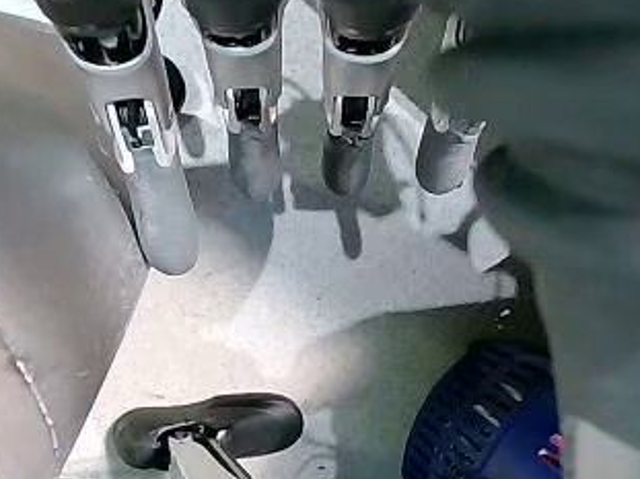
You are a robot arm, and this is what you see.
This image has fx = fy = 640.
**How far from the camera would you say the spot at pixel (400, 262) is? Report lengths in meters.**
0.704

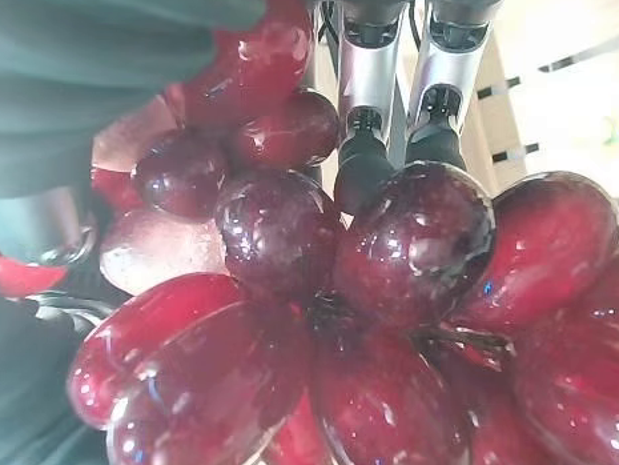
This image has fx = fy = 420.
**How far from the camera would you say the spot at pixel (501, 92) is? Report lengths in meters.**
0.478

